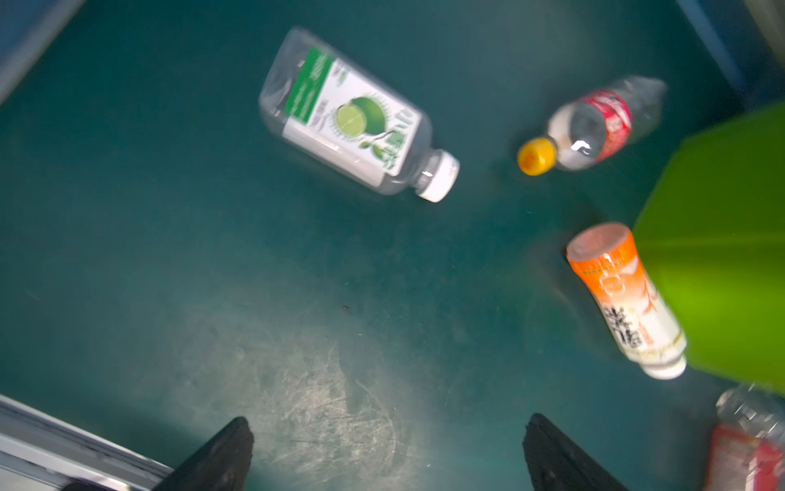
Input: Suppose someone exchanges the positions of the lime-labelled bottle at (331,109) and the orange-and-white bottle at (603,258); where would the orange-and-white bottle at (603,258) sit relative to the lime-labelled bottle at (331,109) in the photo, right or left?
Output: Left
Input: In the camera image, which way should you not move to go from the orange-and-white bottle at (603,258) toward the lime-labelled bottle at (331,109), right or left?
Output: Right
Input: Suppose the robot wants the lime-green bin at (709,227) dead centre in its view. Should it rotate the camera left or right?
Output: Right
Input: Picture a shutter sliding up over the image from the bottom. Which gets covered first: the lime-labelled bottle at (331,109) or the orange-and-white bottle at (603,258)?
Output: The orange-and-white bottle
